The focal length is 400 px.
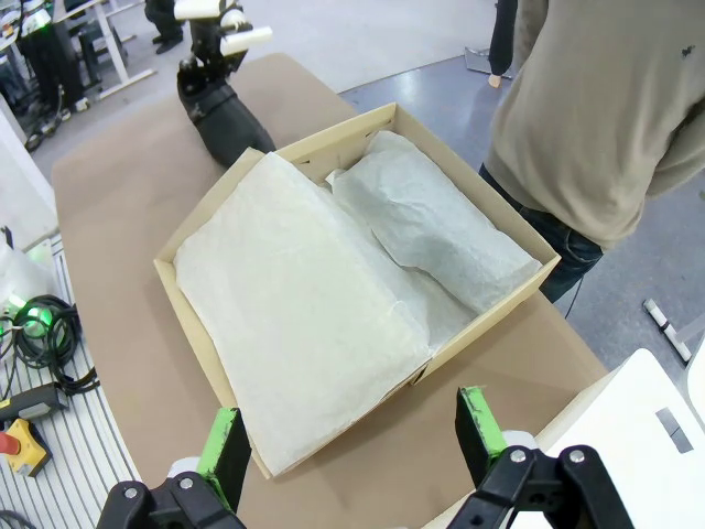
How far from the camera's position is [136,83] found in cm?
209.9

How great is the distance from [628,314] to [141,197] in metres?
1.440

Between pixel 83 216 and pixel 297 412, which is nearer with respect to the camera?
pixel 297 412

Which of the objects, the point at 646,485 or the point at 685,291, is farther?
the point at 685,291

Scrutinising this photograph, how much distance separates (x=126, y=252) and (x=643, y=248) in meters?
1.626

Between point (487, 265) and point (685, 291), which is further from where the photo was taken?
point (685, 291)

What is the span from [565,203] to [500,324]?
0.195 m

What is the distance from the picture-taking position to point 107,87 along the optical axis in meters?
2.128

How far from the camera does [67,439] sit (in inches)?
23.29

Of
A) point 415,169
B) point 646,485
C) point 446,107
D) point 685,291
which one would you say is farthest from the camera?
point 446,107

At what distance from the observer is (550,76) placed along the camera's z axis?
41.2 centimetres

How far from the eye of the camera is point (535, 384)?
1.428 feet

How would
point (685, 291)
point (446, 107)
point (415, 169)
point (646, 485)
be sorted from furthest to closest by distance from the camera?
point (446, 107) > point (685, 291) > point (415, 169) > point (646, 485)

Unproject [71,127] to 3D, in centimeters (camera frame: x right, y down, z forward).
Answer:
(-177.2, -96.2, 202.4)

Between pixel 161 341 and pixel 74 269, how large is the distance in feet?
0.897

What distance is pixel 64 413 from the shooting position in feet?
2.024

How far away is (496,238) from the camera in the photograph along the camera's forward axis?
1.463ft

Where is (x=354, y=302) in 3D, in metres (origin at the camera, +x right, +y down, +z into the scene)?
(0.007, 0.024, 0.372)

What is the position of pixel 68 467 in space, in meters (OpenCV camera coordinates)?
(-0.526, 0.361, 0.568)

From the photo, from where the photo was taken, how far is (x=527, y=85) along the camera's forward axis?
18.21 inches

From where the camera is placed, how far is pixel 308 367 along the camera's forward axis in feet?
1.265

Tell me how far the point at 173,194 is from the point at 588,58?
0.669 metres

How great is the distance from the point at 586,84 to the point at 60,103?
8.971 ft
